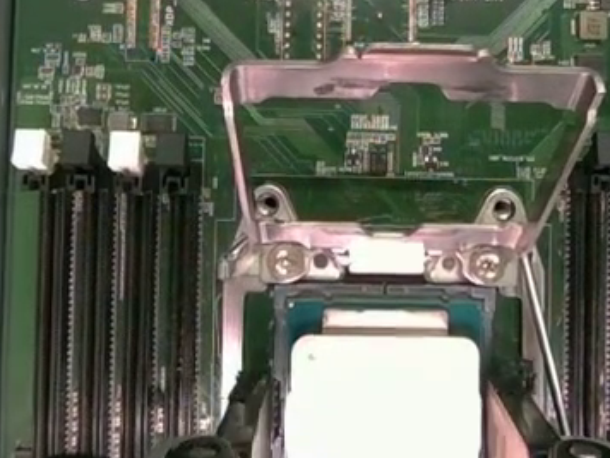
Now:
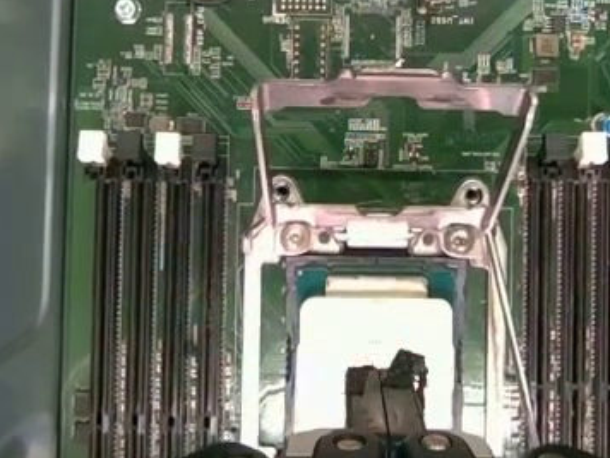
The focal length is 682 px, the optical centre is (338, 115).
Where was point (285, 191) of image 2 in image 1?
[273, 203]
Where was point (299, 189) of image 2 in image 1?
[290, 201]
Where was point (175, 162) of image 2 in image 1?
[134, 167]
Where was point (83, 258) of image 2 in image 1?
[25, 285]
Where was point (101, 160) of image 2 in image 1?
[42, 166]
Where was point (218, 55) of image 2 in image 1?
[192, 38]
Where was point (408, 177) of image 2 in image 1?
[424, 187]
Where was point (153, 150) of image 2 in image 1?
[107, 153]
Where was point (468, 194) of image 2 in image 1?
[497, 208]
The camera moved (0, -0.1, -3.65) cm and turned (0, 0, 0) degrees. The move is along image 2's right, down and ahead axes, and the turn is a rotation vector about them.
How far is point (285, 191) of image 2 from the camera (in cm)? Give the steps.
Match in image 1: (273, 203)
Lens distortion: small
With the camera's turn undone = (273, 203) rotated by (0, 0, 0) degrees = (273, 203)
Parallax in x = 273 - 285 = -12 px
Pixels from centre = 273 - 338 = -65 px
Depth = (focal length × move right - pixels from centre × move ahead) / parallax = (682 × 0 - (-65) × (-3.65)) / (-12) = (0 - 237.25) / (-12) = -237.25 / (-12) = 19.8 cm
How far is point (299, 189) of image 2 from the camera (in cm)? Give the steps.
Match in image 1: (290, 201)
Lens distortion: small
With the camera's turn undone = (290, 201) rotated by (0, 0, 0) degrees = (290, 201)
Parallax in y = 201 - 189 = 12 px
Pixels from centre = 201 - 115 = 86 px
Depth = (focal length × move down - pixels from centre × move ahead) / parallax = (682 × (-0.1) - 86 × (-3.65)) / 12 = (-68.2 - (-313.9)) / 12 = 245.7 / 12 = 20.5 cm
